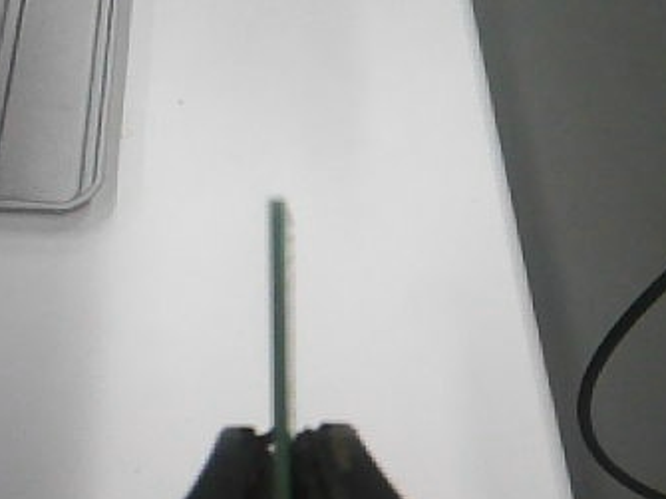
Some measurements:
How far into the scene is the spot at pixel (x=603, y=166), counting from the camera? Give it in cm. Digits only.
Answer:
132.2
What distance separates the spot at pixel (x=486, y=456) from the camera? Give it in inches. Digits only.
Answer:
14.4
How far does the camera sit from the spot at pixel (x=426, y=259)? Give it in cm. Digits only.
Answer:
41.2
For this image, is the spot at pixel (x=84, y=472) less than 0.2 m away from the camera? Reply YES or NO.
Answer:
NO
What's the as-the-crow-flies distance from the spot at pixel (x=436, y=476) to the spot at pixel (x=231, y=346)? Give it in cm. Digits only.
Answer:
9.2
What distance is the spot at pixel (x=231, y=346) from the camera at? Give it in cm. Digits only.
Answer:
37.8
